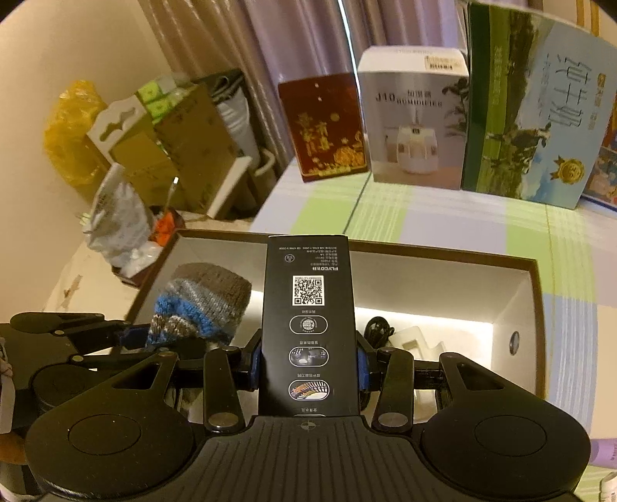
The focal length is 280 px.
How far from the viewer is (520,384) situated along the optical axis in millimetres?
155

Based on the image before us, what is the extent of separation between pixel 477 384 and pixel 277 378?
72 millimetres

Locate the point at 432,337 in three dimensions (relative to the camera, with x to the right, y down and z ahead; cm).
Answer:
(12.8, 7.2, 27.2)

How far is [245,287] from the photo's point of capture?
0.222 meters

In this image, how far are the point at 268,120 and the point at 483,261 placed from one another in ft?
4.713

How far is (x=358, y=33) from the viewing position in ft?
2.834

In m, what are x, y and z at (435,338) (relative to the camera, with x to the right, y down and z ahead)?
(0.131, 0.073, 0.270)

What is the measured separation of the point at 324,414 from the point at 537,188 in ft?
1.367

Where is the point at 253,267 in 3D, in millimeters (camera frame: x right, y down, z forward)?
(-57, 0, 299)

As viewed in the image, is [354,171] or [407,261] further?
[354,171]

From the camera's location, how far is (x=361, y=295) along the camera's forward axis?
0.936 ft

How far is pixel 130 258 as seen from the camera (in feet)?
2.709

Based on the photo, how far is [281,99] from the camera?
1.111ft

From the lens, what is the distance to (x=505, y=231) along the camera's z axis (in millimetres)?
316

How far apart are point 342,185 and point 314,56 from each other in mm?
1062

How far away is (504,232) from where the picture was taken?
31.7cm

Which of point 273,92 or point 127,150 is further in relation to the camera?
point 273,92

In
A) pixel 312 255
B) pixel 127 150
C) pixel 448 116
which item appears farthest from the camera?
pixel 127 150

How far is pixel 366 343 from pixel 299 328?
2.8 cm

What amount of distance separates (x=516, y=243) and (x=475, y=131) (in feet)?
0.501

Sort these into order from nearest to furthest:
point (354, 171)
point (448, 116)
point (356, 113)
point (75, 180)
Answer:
point (448, 116), point (356, 113), point (354, 171), point (75, 180)

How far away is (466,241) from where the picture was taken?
32.6cm
